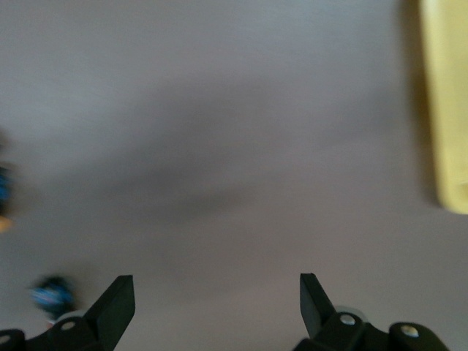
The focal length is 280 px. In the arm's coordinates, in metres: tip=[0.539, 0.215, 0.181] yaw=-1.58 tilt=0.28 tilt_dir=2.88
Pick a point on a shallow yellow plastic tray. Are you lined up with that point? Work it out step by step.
Shallow yellow plastic tray: at (444, 21)
Spot straight below the gripper: (235, 168)
Offset right in the picture ~ 0.199 m
Offset up in the picture ~ 0.152 m
Picture right, in the arm's axes = (cos(yaw), sin(yaw)) = (cos(-1.58), sin(-1.58)) = (-0.009, -1.000)
Picture up, in the arm's axes = (-sin(yaw), cos(yaw)) = (1.000, -0.009)
Move = offset right * picture right + offset up * picture up = 0.199 * (-0.009, -1.000) + 0.152 * (1.000, -0.009) = (0.150, -0.200) m
Goal = tip + move = (0.539, 0.215) + (0.150, -0.200) = (0.689, 0.015) m
Length of the move = sqrt(0.150**2 + (-0.200)**2) = 0.250 m
Lined up (within 0.02 m)? 0.250 >= 0.02, so no
